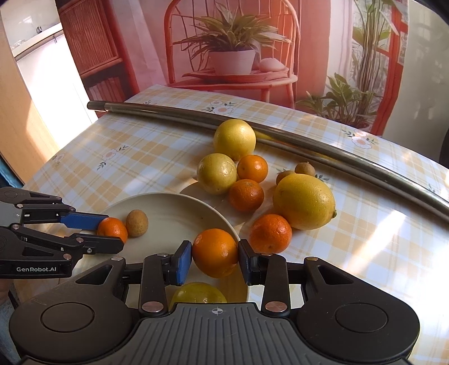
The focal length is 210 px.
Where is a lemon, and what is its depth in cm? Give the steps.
Location: (215, 171)
Endpoints: (203, 188), (229, 157)
Span in pixels = √((229 − 203)² + (188 − 157)²) = 40 px
Physical span ≈ 4.5 cm
Depth = focal length × physical span / span in pixels = 210 × 4.5 / 40 = 23.6 cm
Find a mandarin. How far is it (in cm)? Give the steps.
Location: (214, 247)
Endpoints: (194, 241), (236, 263)
Span in pixels = √((236 − 194)² + (263 − 241)²) = 47 px
Physical span ≈ 3.1 cm
Depth = focal length × physical span / span in pixels = 210 × 3.1 / 47 = 13.9 cm
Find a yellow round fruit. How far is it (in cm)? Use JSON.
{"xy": [303, 199], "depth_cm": 17.6}
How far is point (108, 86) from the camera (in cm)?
57.9
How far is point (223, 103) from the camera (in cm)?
41.3
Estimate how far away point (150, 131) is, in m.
0.37
